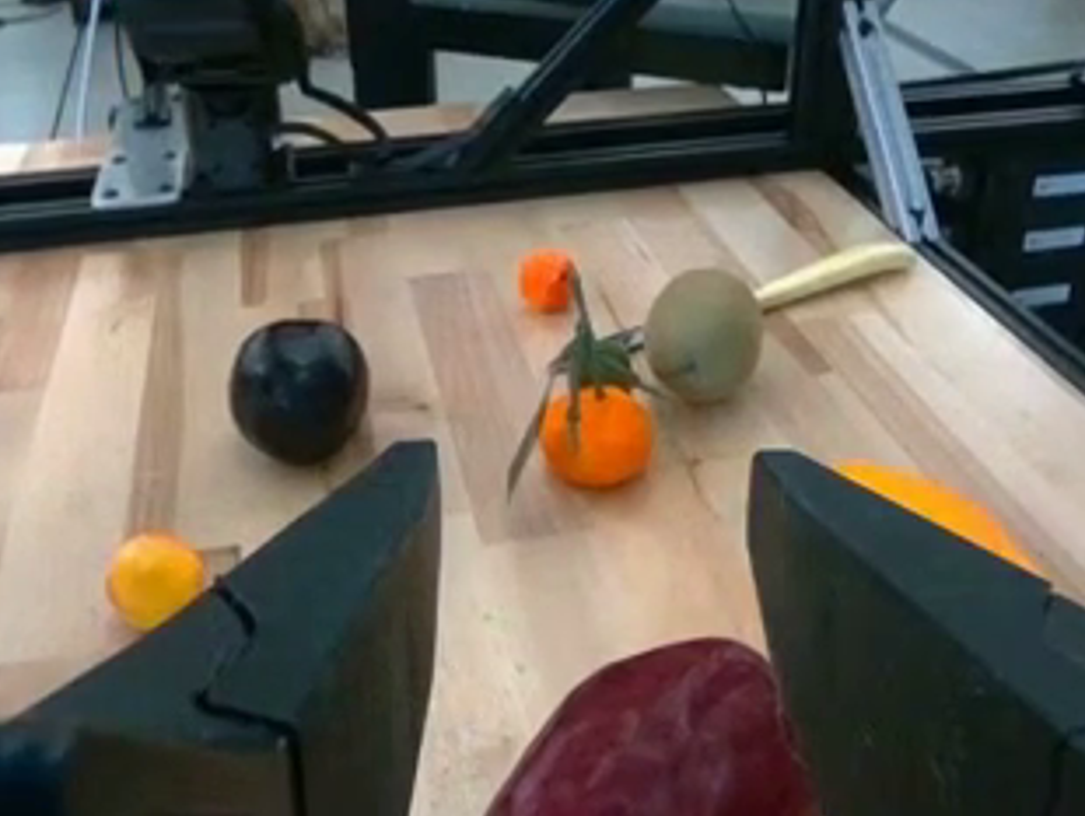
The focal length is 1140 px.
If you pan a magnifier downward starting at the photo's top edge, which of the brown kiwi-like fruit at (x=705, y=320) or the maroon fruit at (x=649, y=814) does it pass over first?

the brown kiwi-like fruit

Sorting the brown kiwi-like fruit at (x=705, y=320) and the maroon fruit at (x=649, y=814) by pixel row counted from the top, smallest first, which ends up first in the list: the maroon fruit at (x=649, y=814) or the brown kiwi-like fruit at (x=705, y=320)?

the brown kiwi-like fruit

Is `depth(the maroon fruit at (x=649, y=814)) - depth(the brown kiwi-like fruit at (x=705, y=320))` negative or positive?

negative

